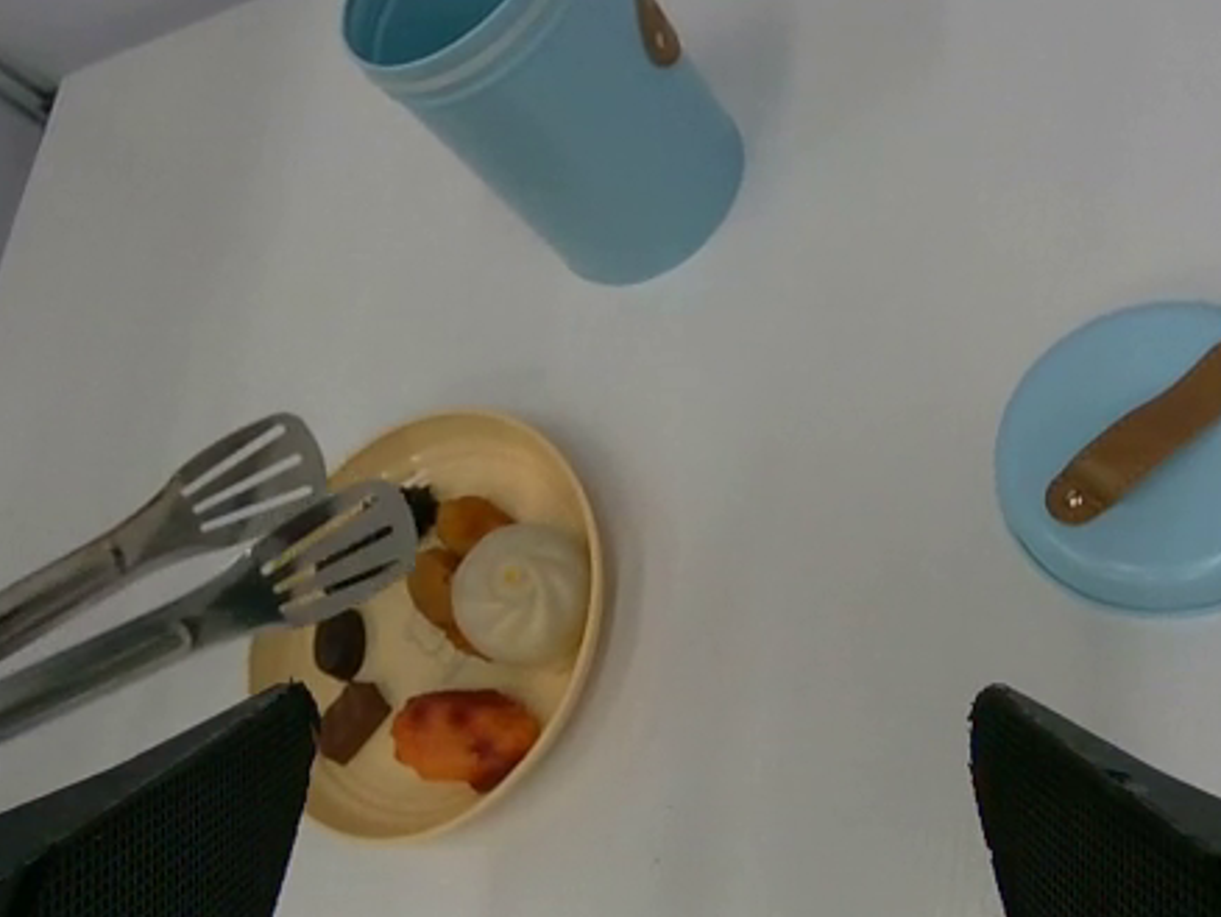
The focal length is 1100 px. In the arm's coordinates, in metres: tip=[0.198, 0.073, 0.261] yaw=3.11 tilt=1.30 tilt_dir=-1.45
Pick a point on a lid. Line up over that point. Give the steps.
Lid: at (1183, 508)
Going straight down, the gripper lands at: (1010, 870)
Offset right in the image ~ 0.071 m
Offset up in the image ~ 0.104 m
Image right, in the arm's axes = (cos(yaw), sin(yaw)) = (cos(3.11), sin(3.11)) = (-1.000, 0.032)
Image up, in the arm's axes = (-sin(yaw), cos(yaw)) = (-0.032, -1.000)
Move = offset right * image right + offset up * image up = 0.071 * (-1.000, 0.032) + 0.104 * (-0.032, -1.000) = (-0.074, -0.102) m
New position = tip + move = (0.198, 0.073) + (-0.074, -0.102) = (0.124, -0.029) m
Length of the move = sqrt((-0.074)**2 + (-0.102)**2) = 0.126 m
Lined up before moving (within 0.02 m)? 0.126 >= 0.02, so no
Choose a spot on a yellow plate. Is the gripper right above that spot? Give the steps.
Yellow plate: at (489, 455)
Going straight down, the gripper lands at: (1010, 870)
Offset right in the image ~ -0.213 m
Offset up in the image ~ 0.196 m
Image right, in the arm's axes = (cos(yaw), sin(yaw)) = (cos(3.11), sin(3.11)) = (-1.000, 0.032)
Image up, in the arm's axes = (-sin(yaw), cos(yaw)) = (-0.032, -1.000)
Move = offset right * image right + offset up * image up = -0.213 * (-1.000, 0.032) + 0.196 * (-0.032, -1.000) = (0.207, -0.203) m
New position = tip + move = (0.198, 0.073) + (0.207, -0.203) = (0.405, -0.130) m
Length of the move = sqrt(0.207**2 + (-0.203)**2) = 0.290 m
Lined up (within 0.02 m)? 0.290 >= 0.02, so no
